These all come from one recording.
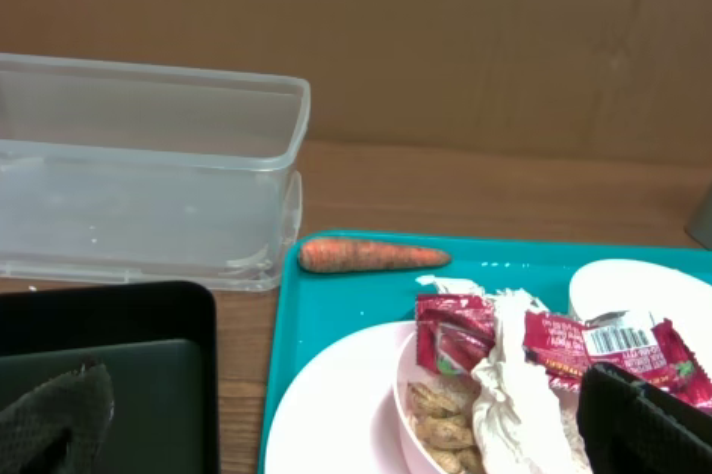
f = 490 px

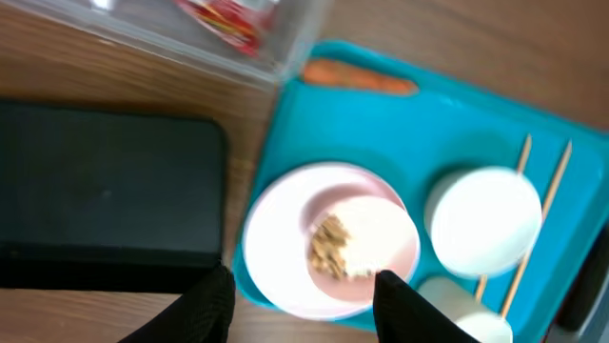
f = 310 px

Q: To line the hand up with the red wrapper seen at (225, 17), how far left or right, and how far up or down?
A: It needs 3 in to the left and 3 in up.
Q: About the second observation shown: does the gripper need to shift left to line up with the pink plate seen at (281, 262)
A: Yes.
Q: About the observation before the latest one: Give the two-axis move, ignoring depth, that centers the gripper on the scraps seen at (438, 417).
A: The offset is 2 in to the right and 5 in down.
